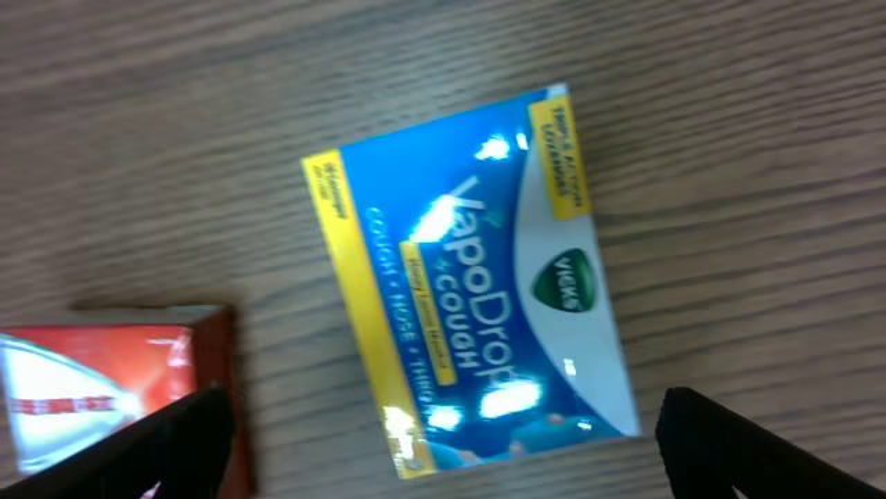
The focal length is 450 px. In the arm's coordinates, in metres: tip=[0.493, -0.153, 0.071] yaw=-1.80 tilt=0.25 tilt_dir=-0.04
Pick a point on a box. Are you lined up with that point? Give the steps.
Box: pixel (453, 201)
Spot straight below the gripper: (446, 333)
Gap right in the image: about 0.002 m
Gap up in the image: about 0.040 m
Image right, in the arm's axes = (cos(yaw), sin(yaw)) = (cos(-1.80), sin(-1.80)) = (-0.227, -0.974)
Image up, in the arm's axes = (-sin(yaw), cos(yaw)) = (0.974, -0.227)
Move = gap right * image right + gap up * image up = 0.002 * (-0.227, -0.974) + 0.040 * (0.974, -0.227) = (0.039, -0.011) m
Target = tip + move = (0.493, -0.153) + (0.039, -0.011) = (0.532, -0.164) m
Distance to move = sqrt(0.039^2 + (-0.011)^2) = 0.041 m
Lined up (within 0.02 m)? 0.041 >= 0.02, so no
